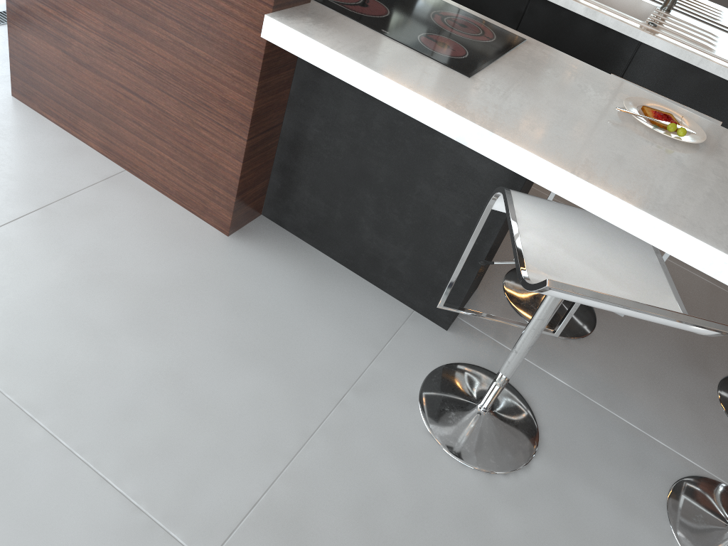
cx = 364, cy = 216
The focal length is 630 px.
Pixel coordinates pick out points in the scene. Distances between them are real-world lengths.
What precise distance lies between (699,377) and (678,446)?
0.37m

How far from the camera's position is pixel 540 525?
1533 mm

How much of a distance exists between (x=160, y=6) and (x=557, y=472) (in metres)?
1.68

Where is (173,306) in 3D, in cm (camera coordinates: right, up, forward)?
(-53, -25, 175)

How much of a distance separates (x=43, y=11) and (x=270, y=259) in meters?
1.09

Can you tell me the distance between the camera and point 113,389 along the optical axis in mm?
1502

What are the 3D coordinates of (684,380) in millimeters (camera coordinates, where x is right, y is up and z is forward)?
(1076, -549, 2106)

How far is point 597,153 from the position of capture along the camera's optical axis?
1.47 metres

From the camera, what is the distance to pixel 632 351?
2.15 m

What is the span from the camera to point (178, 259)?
1.89 meters

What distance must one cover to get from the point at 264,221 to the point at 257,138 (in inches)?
14.8

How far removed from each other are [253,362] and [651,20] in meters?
2.20

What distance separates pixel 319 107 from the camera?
73.4 inches

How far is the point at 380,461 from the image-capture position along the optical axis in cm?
155

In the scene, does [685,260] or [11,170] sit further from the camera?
[11,170]

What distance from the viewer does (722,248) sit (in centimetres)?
128

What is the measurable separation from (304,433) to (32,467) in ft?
1.96

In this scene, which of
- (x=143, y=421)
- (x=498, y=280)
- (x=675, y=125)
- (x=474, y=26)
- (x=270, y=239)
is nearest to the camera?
(x=143, y=421)

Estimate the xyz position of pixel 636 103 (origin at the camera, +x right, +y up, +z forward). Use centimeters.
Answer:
(77, 32, 178)

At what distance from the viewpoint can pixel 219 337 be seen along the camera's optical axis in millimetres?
1709

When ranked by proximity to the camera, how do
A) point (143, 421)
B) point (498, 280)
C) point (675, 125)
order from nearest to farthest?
point (143, 421)
point (675, 125)
point (498, 280)

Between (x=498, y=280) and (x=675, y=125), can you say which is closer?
(x=675, y=125)

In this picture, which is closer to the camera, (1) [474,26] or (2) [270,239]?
(1) [474,26]
